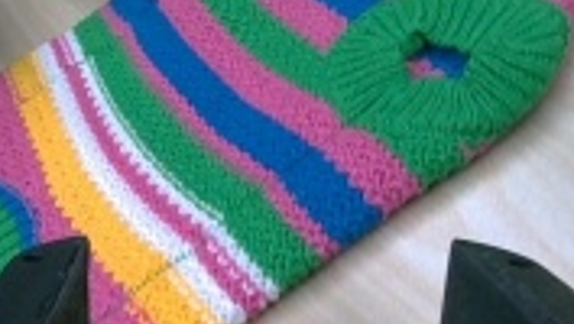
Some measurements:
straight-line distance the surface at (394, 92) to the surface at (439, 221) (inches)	1.6
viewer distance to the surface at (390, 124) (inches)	7.9
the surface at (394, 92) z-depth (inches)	8.2
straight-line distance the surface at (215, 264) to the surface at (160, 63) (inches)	3.4
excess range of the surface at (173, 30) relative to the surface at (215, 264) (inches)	2.5
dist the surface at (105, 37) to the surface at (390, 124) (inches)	5.0
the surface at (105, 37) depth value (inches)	10.7
